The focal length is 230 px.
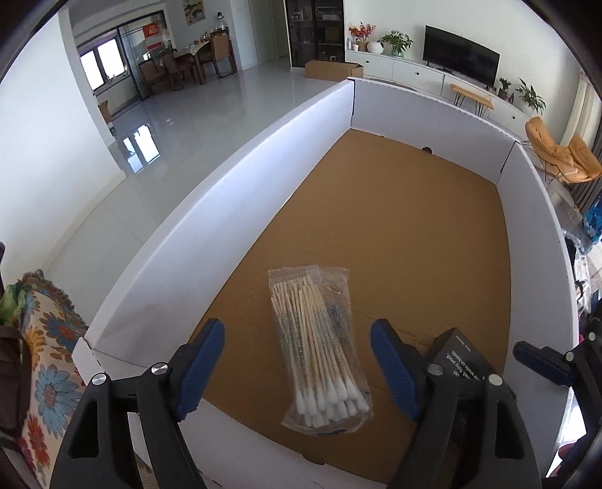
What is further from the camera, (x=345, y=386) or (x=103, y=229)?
(x=103, y=229)

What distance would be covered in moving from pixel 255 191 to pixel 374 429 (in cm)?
22.5

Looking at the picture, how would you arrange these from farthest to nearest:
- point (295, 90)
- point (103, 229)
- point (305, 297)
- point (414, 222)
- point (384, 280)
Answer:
point (295, 90) > point (103, 229) > point (414, 222) > point (384, 280) > point (305, 297)

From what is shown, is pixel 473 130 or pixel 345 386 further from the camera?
pixel 473 130

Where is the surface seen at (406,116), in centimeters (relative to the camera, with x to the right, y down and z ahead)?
(17.6, -22.8, 28.3)

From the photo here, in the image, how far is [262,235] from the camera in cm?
24.1

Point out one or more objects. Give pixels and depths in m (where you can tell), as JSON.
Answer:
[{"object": "white-walled cardboard box", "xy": [241, 181], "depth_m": 0.175}, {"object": "floral cloth", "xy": [49, 376]}]

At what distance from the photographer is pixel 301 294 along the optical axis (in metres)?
0.18

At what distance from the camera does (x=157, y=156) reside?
1569 mm

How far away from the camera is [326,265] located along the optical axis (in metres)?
0.22

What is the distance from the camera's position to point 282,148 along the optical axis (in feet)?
0.68

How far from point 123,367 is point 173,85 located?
4.76 metres

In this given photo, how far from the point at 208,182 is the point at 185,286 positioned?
8.1 cm

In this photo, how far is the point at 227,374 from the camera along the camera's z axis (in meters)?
0.17

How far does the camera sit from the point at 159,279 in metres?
0.14

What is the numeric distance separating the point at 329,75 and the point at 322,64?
0.572 feet

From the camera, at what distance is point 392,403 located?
0.15 m

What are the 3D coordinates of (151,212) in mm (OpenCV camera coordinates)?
(-878, -296, 1198)
